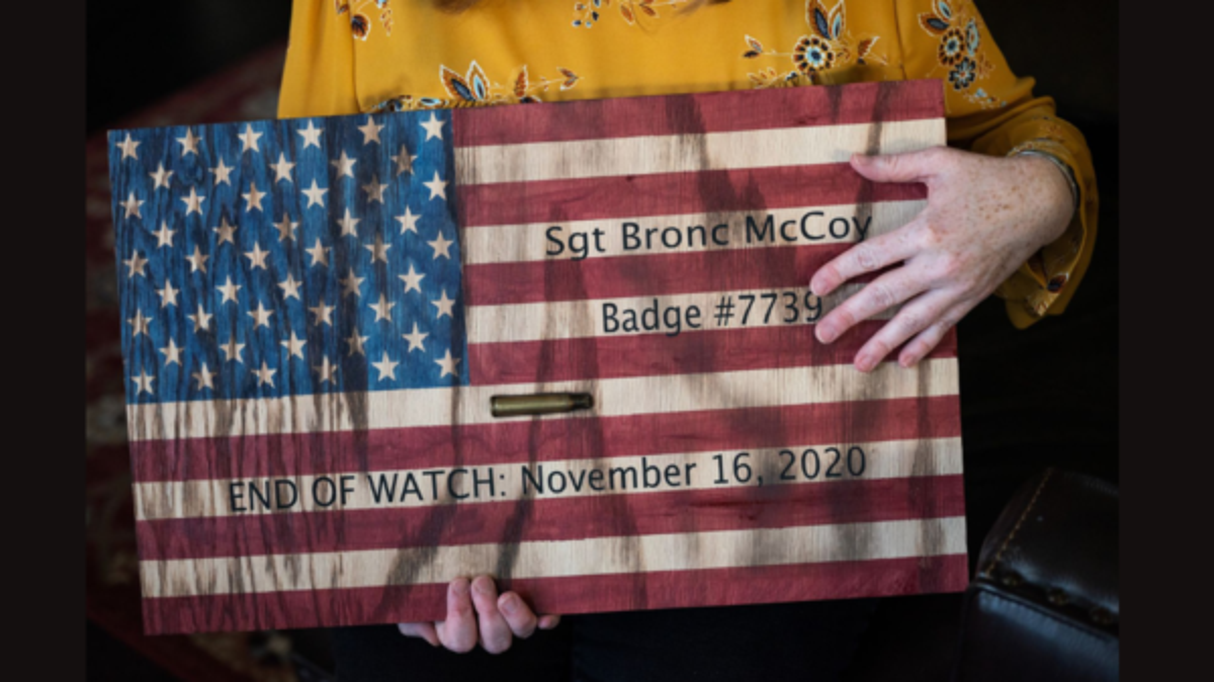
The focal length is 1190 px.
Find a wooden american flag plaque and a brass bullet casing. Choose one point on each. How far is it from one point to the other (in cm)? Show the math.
Wooden american flag plaque: pixel (523, 294), depth ≈ 57.3 cm
Brass bullet casing: pixel (539, 403), depth ≈ 57.5 cm
Offset across the image ≈ 5.3 cm
Depth offset = 57.5 - 57.3 = 0.2 cm
Straight-line distance = √(offset across the image² + depth offset²) = √(5.3² + 0.2²) = 5.3 cm
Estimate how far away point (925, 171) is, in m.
0.554
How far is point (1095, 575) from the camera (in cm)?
51.4
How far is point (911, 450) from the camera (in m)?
0.581
